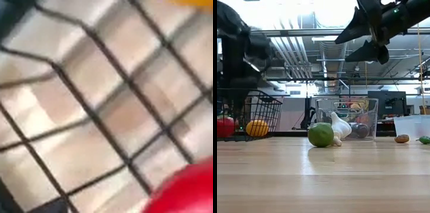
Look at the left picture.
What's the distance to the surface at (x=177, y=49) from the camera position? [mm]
About 203 mm.

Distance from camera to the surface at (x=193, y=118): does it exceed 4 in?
Yes

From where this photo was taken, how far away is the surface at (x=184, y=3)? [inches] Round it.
The camera is 6 in from the surface at (x=184, y=3).

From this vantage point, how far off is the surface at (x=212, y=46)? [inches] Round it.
Roughly 8 in.

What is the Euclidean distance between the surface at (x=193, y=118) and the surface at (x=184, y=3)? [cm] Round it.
Roughly 6 cm.

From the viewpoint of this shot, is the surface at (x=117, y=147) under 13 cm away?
No

